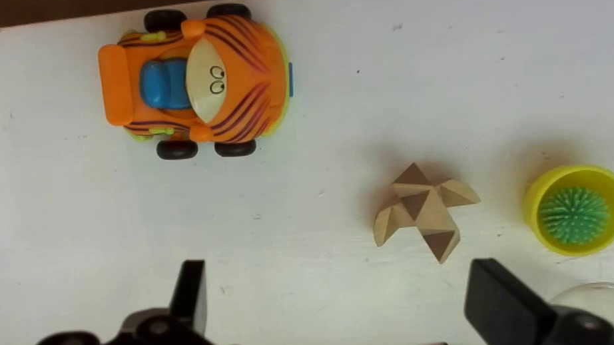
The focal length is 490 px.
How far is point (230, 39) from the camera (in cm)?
31.1
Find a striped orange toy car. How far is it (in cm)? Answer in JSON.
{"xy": [198, 82], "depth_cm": 31.2}
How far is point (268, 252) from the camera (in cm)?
38.7
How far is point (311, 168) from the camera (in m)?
0.366
